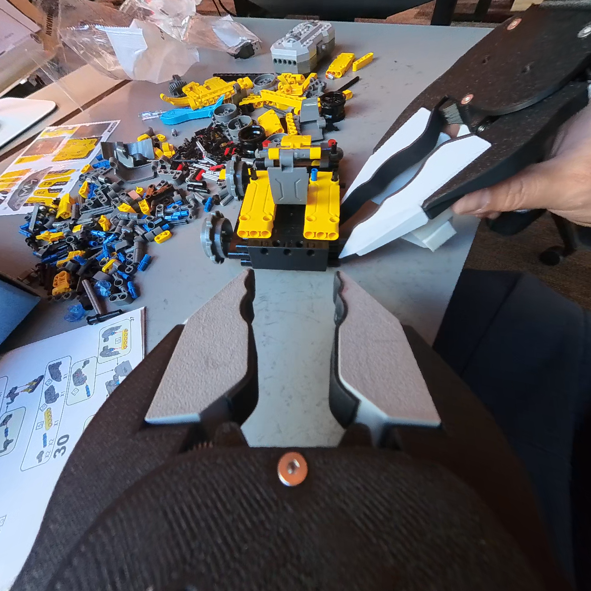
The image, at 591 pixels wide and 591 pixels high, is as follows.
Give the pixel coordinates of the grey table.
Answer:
[400, 80]

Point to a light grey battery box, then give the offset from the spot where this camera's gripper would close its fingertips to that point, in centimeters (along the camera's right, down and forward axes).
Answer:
(302, 46), offset (1.0, -31.9, 18.1)

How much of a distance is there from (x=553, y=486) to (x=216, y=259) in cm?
29.8

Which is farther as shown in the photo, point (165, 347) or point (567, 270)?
point (567, 270)

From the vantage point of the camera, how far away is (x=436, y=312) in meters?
0.173

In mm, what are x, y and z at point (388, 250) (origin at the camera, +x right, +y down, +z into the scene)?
(76, -37, 203)

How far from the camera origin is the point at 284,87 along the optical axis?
0.322 metres

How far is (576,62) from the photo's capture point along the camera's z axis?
0.105 meters

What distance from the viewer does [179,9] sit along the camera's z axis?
16.89 inches

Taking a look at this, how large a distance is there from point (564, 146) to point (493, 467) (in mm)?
178

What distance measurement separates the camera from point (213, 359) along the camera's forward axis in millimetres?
78

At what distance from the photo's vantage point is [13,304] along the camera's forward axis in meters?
0.191

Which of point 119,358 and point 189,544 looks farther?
point 119,358

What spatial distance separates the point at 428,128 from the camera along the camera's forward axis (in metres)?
0.160

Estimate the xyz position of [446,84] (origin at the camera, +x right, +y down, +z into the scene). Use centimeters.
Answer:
(9.5, -13.3, 15.7)

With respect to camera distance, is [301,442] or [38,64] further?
[38,64]

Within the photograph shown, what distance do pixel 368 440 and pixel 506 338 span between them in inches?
10.93

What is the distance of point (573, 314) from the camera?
247mm

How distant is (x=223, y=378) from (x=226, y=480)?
0.093 ft

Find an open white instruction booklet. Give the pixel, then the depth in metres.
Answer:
(64, 383), 0.178 metres
